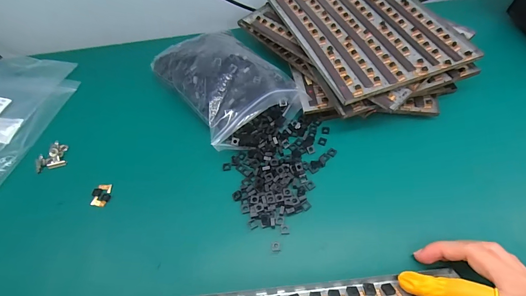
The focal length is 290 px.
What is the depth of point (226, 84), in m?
0.348
